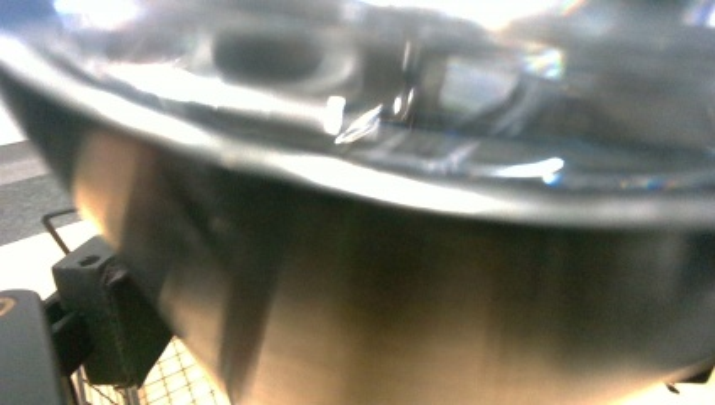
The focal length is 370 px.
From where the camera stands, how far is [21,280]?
310 mm
